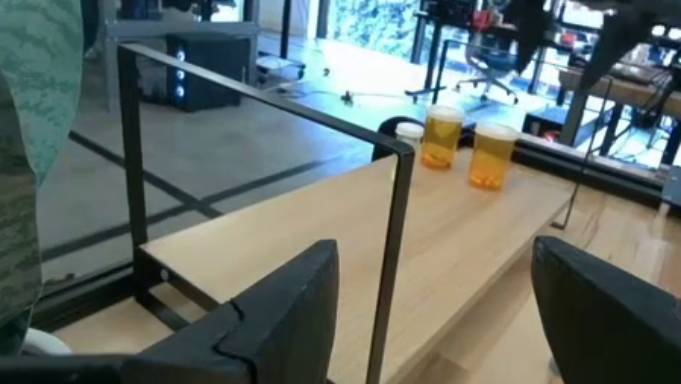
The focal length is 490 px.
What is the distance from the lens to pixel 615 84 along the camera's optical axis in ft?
5.911

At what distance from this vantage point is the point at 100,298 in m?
0.362

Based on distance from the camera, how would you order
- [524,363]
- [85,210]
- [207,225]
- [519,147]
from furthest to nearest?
[85,210], [519,147], [207,225], [524,363]

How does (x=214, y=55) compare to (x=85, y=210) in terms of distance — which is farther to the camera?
(x=214, y=55)

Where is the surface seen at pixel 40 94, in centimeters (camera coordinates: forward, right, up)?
(18.3, -10.5, 3.5)

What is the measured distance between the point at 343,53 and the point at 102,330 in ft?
14.094

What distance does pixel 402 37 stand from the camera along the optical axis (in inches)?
167.35

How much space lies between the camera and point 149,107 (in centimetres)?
343.8

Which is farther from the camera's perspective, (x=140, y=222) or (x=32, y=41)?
(x=140, y=222)

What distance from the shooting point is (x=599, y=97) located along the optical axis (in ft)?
6.153

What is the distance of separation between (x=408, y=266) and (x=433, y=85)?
12.402 ft

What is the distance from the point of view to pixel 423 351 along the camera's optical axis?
29.1 cm

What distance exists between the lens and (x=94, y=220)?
2.143m

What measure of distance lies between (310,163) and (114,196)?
103.5cm

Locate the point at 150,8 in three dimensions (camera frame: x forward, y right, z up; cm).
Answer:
(326.1, -121.7, 119.1)

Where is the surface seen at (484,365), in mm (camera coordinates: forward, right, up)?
(341, 102, -122)

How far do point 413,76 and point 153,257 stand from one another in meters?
4.045

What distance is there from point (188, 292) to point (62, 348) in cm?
9.0

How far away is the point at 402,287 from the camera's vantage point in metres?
0.341

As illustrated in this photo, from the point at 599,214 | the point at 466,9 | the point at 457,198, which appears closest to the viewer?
the point at 457,198

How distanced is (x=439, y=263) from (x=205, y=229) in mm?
178

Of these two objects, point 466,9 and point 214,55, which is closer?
point 214,55

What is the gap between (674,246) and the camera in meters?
0.541
